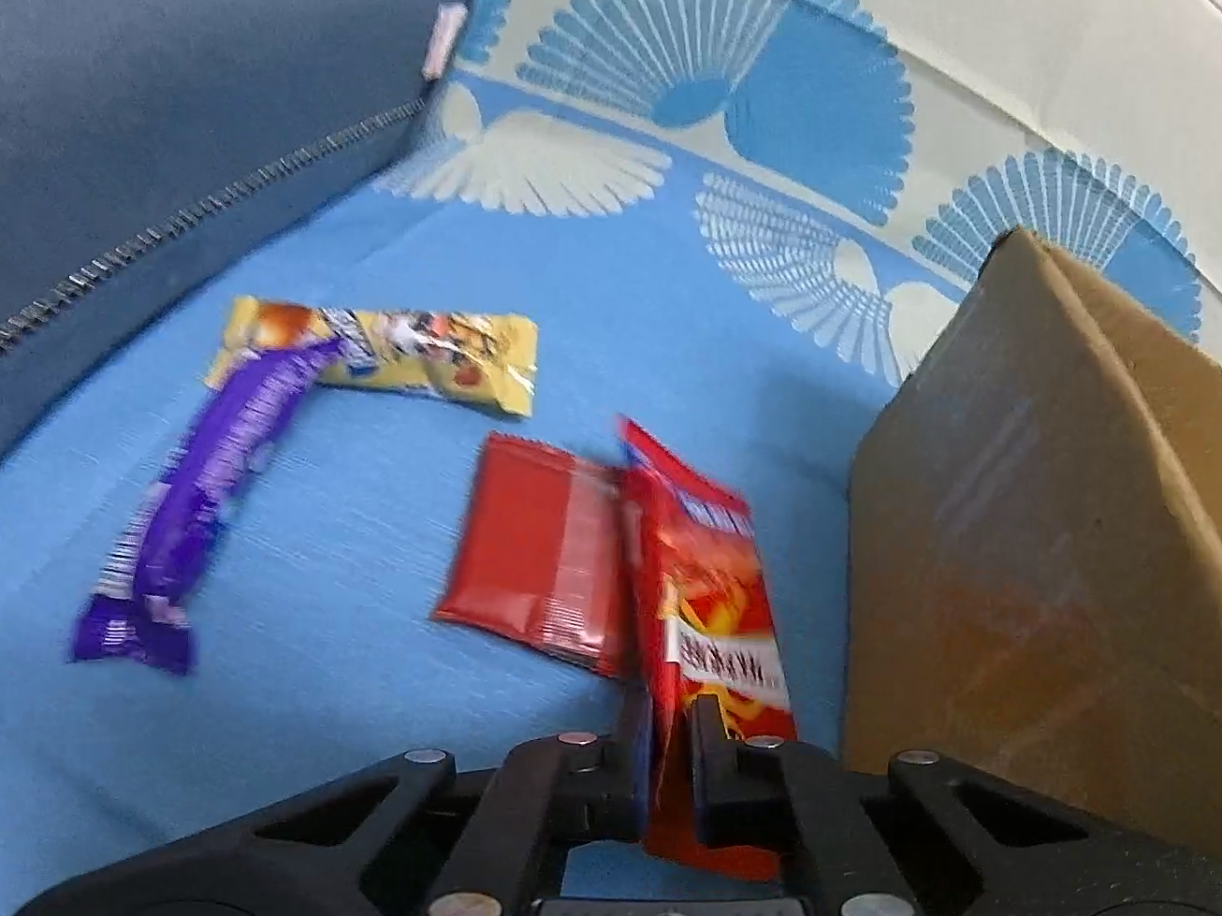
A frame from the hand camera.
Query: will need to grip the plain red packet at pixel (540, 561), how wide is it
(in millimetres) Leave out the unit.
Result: 50
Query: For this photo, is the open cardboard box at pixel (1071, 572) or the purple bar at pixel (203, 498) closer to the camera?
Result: open cardboard box
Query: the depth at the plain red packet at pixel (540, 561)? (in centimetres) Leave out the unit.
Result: 20.3
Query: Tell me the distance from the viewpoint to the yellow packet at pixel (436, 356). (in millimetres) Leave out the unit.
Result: 226
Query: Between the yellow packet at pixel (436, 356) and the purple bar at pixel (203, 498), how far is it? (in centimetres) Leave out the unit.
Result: 9.9
